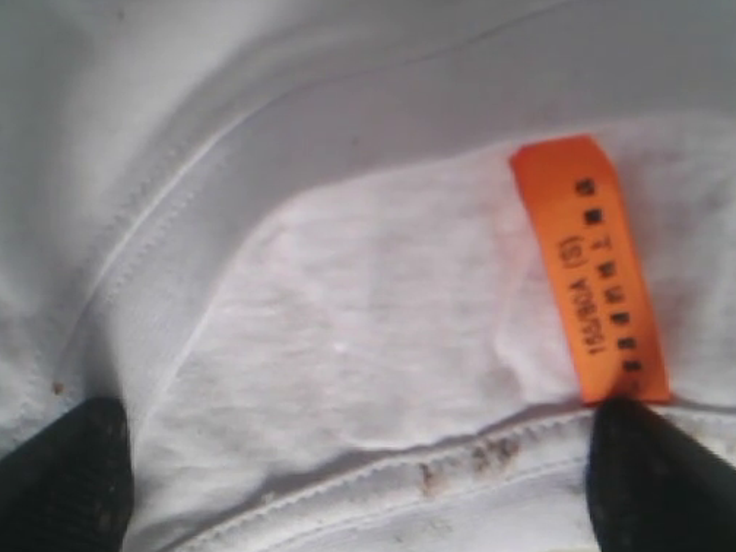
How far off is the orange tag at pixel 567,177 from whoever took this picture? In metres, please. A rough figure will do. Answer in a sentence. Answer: The depth of the orange tag at pixel 567,177 is 0.10 metres.
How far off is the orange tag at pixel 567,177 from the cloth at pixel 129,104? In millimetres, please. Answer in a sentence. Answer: The cloth at pixel 129,104 and the orange tag at pixel 567,177 sit about 64 millimetres from each other.
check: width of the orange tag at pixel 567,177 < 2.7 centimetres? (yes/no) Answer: yes
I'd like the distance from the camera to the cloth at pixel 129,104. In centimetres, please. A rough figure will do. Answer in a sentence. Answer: The range from the camera to the cloth at pixel 129,104 is 11 centimetres.
